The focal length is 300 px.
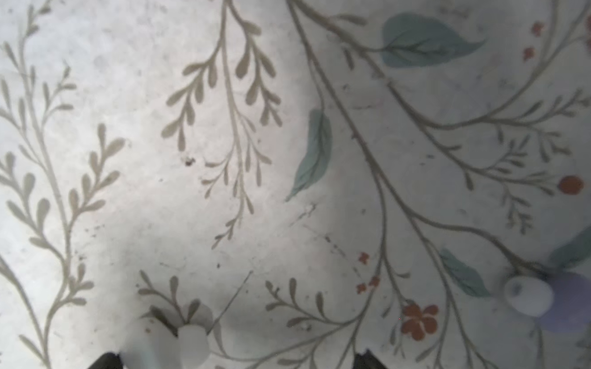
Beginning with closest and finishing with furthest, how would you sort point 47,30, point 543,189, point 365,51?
point 47,30 → point 365,51 → point 543,189

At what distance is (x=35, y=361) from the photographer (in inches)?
3.23

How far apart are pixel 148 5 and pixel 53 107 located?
0.037 m

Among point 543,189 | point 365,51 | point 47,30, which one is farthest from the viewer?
point 543,189

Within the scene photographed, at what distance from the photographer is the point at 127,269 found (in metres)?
0.085

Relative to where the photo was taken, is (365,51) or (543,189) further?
(543,189)

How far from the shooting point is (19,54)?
0.068 meters

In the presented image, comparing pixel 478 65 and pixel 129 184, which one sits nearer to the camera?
pixel 129 184

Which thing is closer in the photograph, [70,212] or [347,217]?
[70,212]

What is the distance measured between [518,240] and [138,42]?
0.455 ft

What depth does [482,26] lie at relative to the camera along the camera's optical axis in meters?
0.102

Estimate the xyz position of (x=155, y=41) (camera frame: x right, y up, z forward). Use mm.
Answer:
(-38, 36, 77)

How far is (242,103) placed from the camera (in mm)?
87

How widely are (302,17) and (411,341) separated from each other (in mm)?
110

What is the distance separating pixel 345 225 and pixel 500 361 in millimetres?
87

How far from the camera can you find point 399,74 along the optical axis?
9.8 centimetres

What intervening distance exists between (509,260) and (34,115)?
0.527 feet

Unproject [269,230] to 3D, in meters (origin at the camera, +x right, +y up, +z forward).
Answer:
(-0.009, -0.014, 0.096)

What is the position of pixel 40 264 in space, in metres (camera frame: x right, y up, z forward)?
(-0.077, -0.023, 0.078)

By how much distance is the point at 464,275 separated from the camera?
0.390 ft

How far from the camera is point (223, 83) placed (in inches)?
3.31

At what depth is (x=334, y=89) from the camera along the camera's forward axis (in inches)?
3.68

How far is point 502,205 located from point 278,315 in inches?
3.30
